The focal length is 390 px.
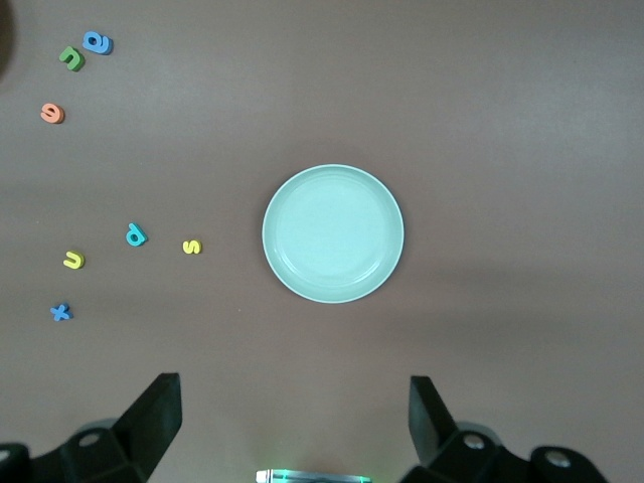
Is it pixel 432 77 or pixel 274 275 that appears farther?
pixel 274 275

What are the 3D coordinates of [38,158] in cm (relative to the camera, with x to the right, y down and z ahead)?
(-41.4, -12.3, 55.9)

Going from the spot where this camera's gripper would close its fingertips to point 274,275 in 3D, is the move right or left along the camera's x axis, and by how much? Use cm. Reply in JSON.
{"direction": "left", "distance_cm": 6.4}

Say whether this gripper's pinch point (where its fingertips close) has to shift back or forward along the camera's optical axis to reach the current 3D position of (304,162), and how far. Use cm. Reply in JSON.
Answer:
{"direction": "forward", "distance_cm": 38.7}

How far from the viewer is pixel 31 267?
59.1 centimetres

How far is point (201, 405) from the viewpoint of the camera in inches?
24.85

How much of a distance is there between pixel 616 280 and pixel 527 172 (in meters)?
0.215

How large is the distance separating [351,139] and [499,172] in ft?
0.703

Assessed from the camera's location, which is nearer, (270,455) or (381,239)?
(381,239)

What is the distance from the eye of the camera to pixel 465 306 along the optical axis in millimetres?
586

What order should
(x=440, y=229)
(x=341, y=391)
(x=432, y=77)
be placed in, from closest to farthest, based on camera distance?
1. (x=432, y=77)
2. (x=440, y=229)
3. (x=341, y=391)

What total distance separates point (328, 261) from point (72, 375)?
1.505ft

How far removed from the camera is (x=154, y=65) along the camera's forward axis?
0.530 m

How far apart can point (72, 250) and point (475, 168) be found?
0.606m

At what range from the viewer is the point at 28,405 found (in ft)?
2.092

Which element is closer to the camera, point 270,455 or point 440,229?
point 440,229

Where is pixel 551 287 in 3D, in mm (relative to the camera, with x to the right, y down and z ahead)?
(340, 66, 578)

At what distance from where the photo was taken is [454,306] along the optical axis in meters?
0.587

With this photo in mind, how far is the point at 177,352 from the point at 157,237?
0.186 m

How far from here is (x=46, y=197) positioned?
570 millimetres

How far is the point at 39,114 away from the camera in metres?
0.546

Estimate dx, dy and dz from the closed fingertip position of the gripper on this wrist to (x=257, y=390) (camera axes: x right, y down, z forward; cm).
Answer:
(-9.7, 17.7, 45.9)

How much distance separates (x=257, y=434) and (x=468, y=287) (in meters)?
0.415

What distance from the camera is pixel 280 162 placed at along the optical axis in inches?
21.72

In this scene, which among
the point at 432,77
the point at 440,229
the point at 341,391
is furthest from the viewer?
the point at 341,391

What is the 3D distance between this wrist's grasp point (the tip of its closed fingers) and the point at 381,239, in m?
0.414

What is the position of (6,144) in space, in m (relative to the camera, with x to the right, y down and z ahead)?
(-0.458, -0.142, 0.556)
